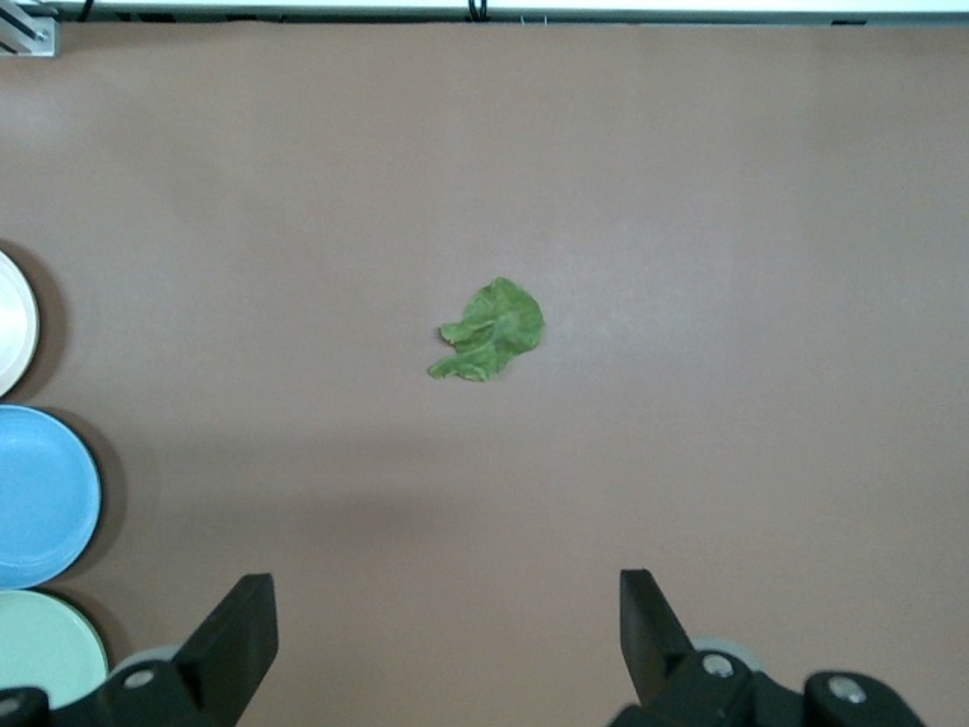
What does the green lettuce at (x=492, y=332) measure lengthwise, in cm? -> ~13 centimeters.
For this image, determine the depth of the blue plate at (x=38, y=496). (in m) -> ~0.64 meters.
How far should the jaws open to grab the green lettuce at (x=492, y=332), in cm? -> ~7 centimeters.
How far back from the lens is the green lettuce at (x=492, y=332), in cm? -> ~64 centimeters.
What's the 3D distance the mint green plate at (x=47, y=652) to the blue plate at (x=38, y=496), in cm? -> ~17 centimeters.
